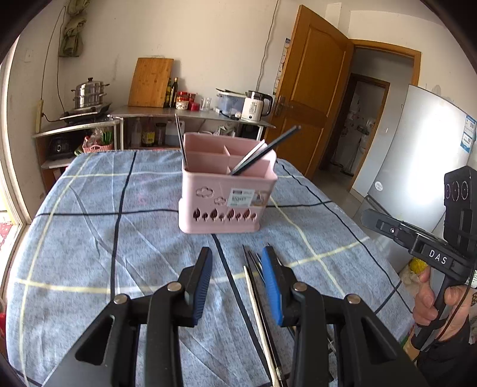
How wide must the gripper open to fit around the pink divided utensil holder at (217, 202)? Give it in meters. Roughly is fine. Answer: 0.14 m
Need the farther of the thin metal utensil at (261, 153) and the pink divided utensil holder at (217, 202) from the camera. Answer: the pink divided utensil holder
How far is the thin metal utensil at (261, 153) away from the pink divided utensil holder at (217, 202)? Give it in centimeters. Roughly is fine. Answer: 10 cm
